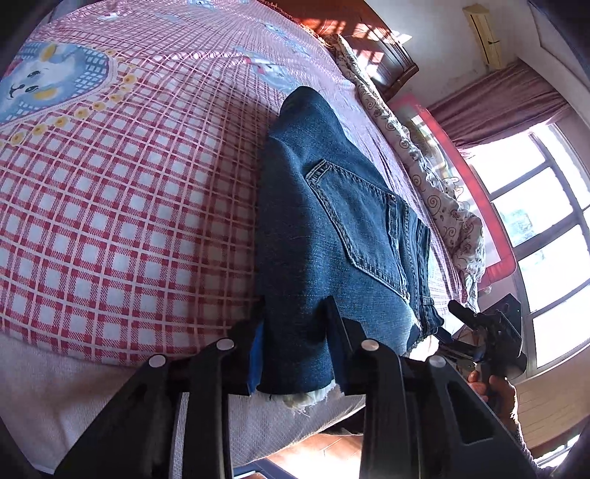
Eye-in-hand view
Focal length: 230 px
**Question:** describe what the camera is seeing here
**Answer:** A black gripper is holding the edge of a folded piece of blue denim on a bed with a red and white checked cover, with a second gripper and a bright window off to the right.

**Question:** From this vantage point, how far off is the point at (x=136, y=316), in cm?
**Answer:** 7.5

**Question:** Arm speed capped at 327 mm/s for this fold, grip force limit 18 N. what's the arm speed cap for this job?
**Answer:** 327 mm/s

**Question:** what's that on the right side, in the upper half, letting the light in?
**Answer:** a window with dark frame bars

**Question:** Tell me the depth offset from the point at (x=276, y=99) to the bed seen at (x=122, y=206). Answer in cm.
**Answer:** -15.9

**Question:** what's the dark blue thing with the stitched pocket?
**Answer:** It's a folded denim garment, probably jeans or shorts.

